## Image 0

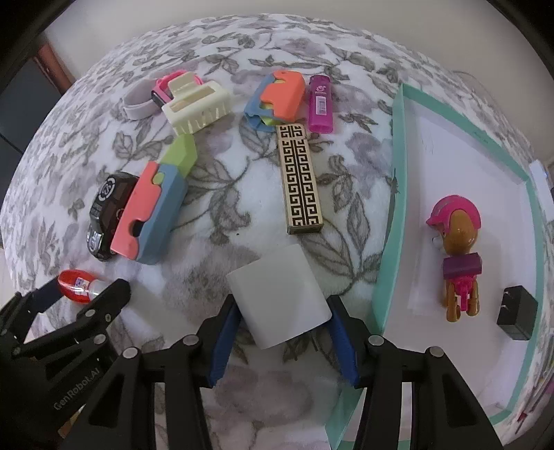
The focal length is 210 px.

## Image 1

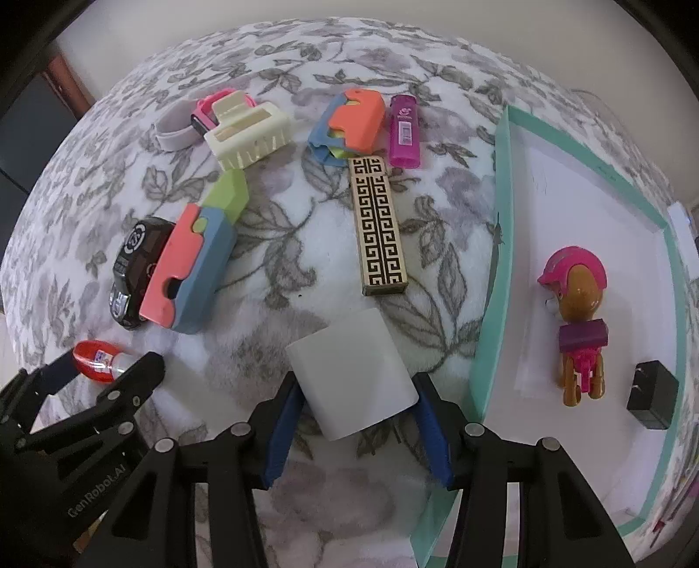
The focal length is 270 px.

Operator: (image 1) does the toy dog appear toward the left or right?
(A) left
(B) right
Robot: B
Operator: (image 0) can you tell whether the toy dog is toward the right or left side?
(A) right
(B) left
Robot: A
